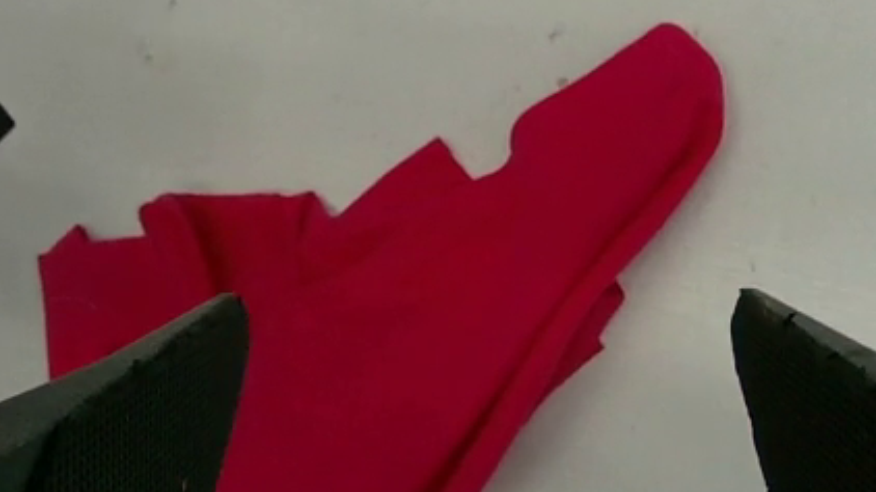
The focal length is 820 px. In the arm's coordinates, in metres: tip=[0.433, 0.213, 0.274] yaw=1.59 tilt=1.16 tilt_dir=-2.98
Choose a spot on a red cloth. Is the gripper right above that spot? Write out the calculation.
Red cloth: at (420, 316)
Spot straight below the gripper: (657, 364)
Offset right in the picture ≈ -0.108 m
Offset up in the picture ≈ 0.023 m
Picture right, in the arm's axes = (cos(yaw), sin(yaw)) = (cos(1.59), sin(1.59)) = (-0.019, 1.000)
Picture up, in the arm's axes = (-sin(yaw), cos(yaw)) = (-1.000, -0.019)
Move = offset right * picture right + offset up * picture up = -0.108 * (-0.019, 1.000) + 0.023 * (-1.000, -0.019) = (-0.021, -0.108) m
New position = tip + move = (0.433, 0.213) + (-0.021, -0.108) = (0.412, 0.105) m
Distance to move = sqrt((-0.021)^2 + (-0.108)^2) = 0.110 m
Lined up (within 0.02 m)? 0.110 >= 0.02, so no
